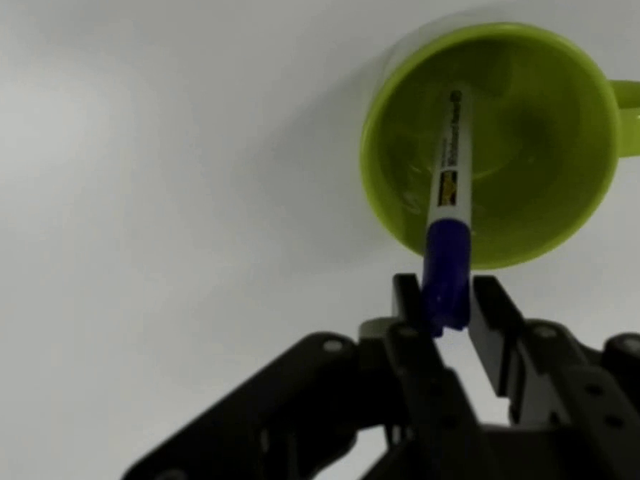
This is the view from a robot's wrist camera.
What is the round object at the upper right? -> It is a green mug with a handle.
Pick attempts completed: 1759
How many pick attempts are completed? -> 1759 attempts
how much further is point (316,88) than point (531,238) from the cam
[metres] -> 0.064 meters
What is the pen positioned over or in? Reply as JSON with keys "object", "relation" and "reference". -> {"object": "pen", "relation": "in", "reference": "green cup"}
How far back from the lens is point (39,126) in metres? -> 0.295 meters
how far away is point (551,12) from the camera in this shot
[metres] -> 0.238 meters
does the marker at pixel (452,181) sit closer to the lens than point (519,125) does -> yes
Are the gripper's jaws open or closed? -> Partly open
